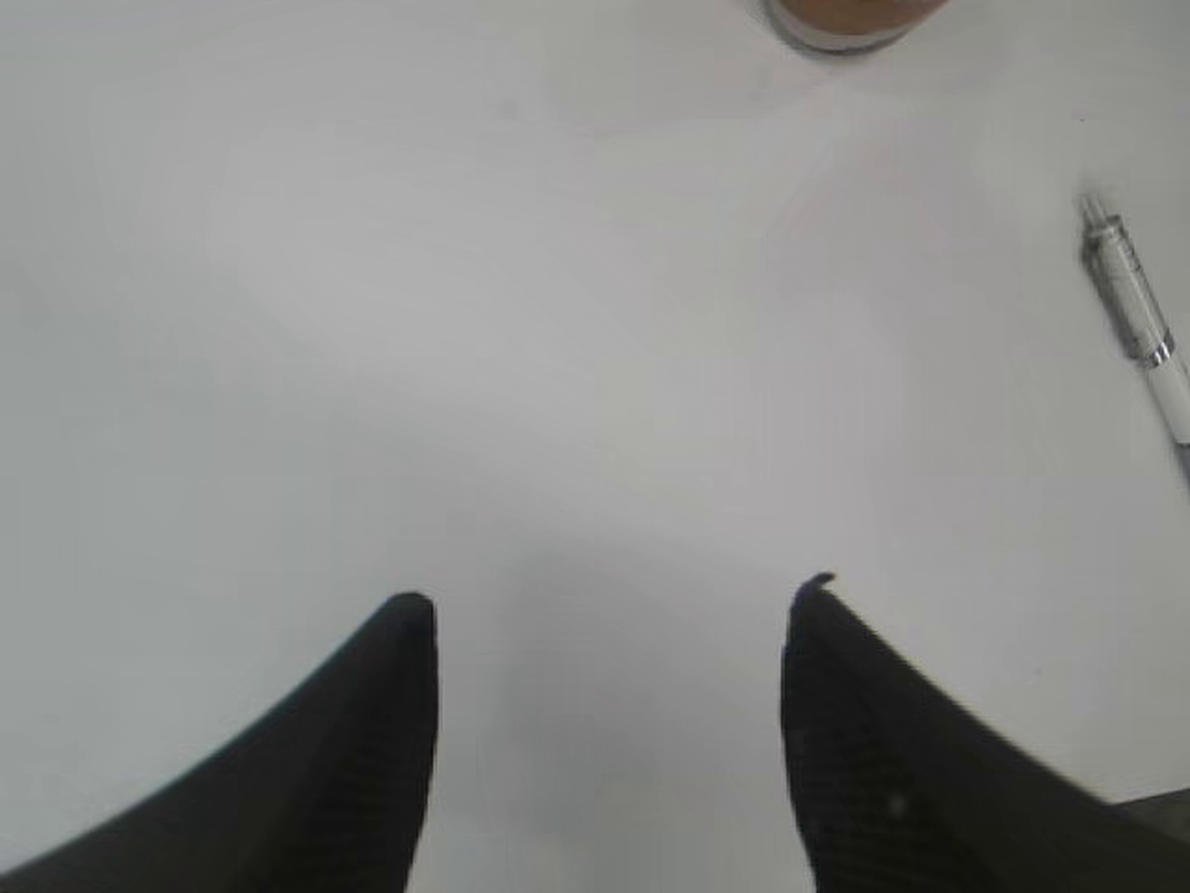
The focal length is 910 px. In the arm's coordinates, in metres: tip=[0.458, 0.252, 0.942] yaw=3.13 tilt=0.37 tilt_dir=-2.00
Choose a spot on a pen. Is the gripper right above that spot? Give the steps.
Pen: pixel (1109, 252)
Going straight down, the gripper lands at: (518, 498)
Gap right in the picture ~ 0.200 m
Gap up in the picture ~ 0.083 m
Picture right, in the arm's axes = (cos(yaw), sin(yaw)) = (cos(3.13), sin(3.13)) = (-1.000, 0.012)
Picture up, in the arm's axes = (-sin(yaw), cos(yaw)) = (-0.012, -1.000)
Move = gap right * picture right + gap up * picture up = 0.200 * (-1.000, 0.012) + 0.083 * (-0.012, -1.000) = (-0.201, -0.081) m
Goal = tip + move = (0.458, 0.252) + (-0.201, -0.081) = (0.257, 0.171) m
Distance to move = sqrt((-0.201)**2 + (-0.081)**2) = 0.217 m
Lined up (within 0.02 m)? 0.217 >= 0.02, so no
